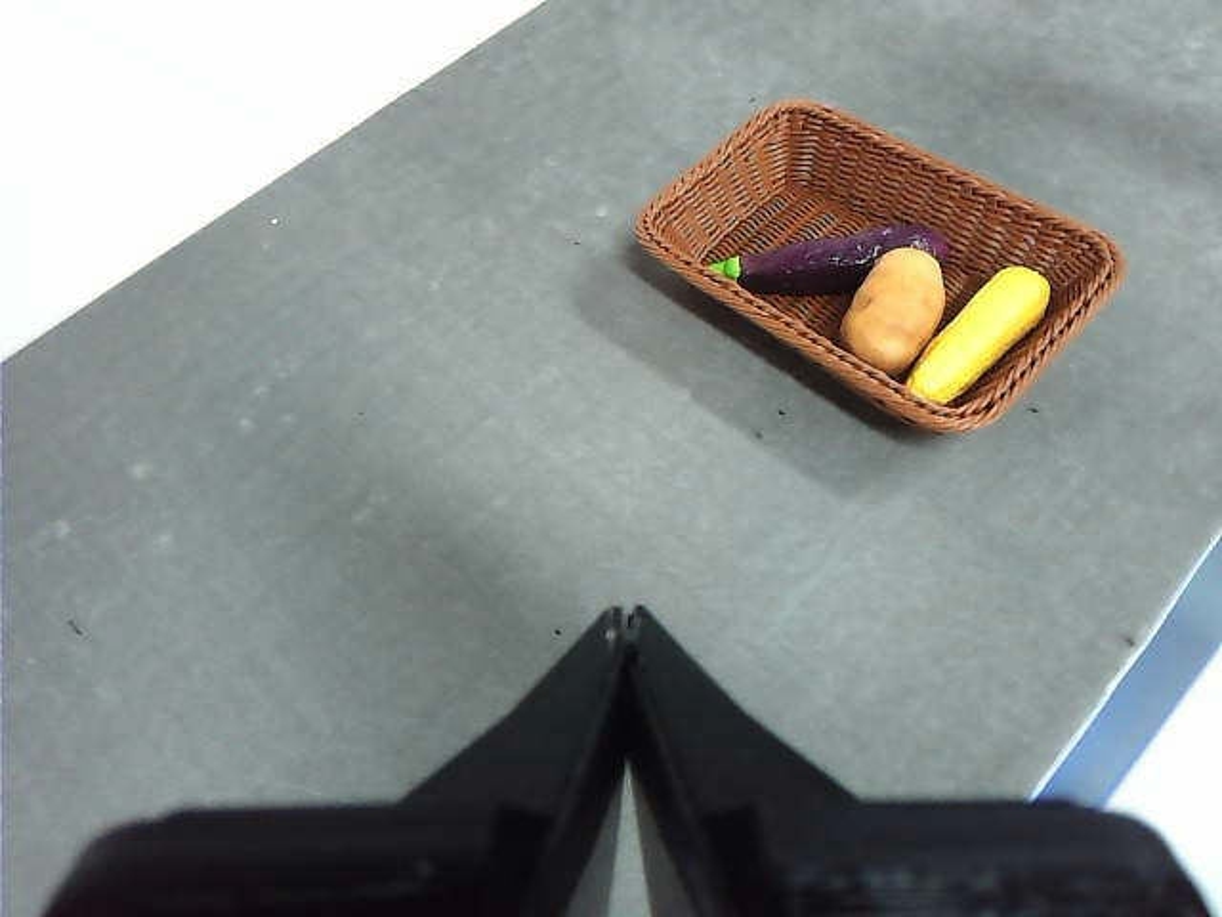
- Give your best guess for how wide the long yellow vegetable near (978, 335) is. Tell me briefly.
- Just about 3.8 centimetres.
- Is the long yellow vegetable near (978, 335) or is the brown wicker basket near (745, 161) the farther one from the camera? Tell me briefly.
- It would be the brown wicker basket.
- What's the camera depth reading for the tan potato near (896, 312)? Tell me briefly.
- About 54.7 centimetres from the camera.
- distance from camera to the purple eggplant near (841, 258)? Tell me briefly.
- 60.2 centimetres.
